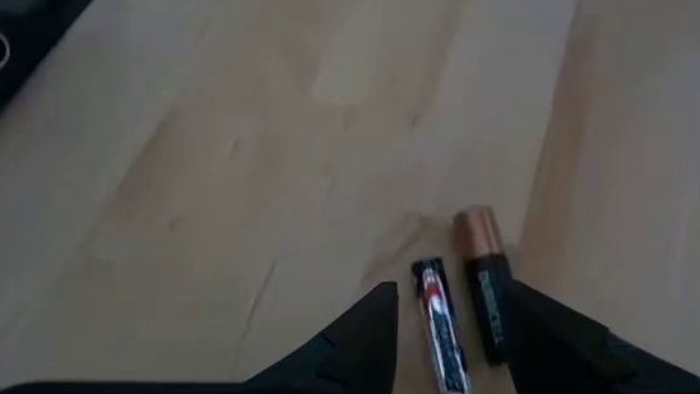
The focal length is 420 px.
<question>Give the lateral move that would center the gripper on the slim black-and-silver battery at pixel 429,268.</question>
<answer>left by 3mm</answer>
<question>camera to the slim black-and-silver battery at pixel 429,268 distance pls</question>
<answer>129mm</answer>
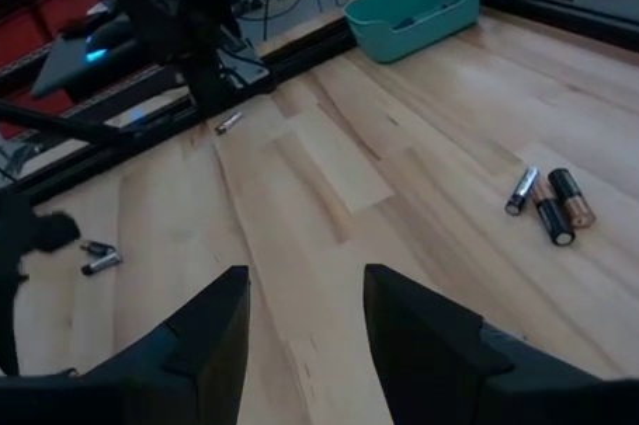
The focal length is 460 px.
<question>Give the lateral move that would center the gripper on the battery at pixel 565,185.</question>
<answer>right by 199mm</answer>
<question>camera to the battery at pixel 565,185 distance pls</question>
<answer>310mm</answer>
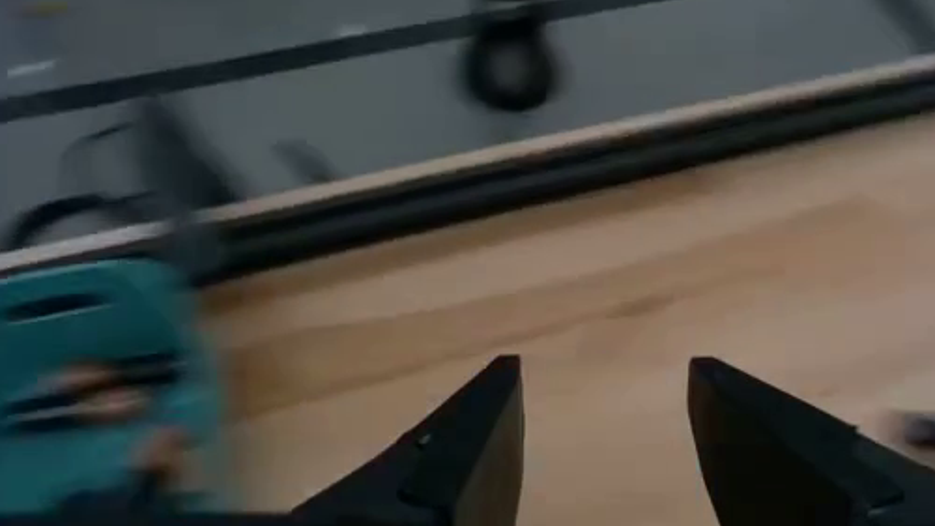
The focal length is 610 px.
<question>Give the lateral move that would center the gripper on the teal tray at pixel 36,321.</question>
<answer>left by 201mm</answer>
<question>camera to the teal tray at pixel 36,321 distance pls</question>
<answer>223mm</answer>
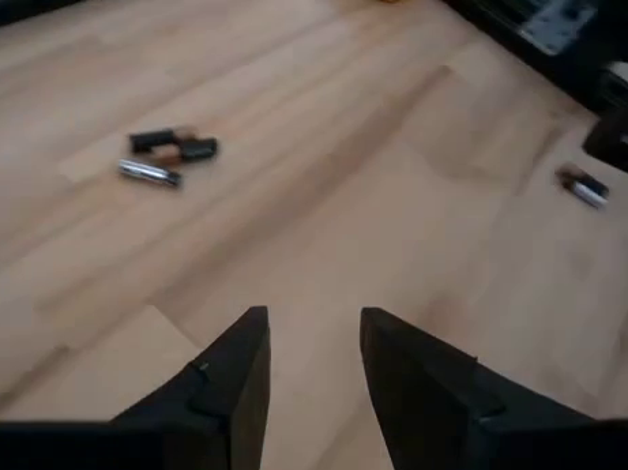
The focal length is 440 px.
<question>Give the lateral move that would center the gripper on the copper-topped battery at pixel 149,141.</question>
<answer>left by 99mm</answer>
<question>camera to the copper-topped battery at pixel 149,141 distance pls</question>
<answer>311mm</answer>
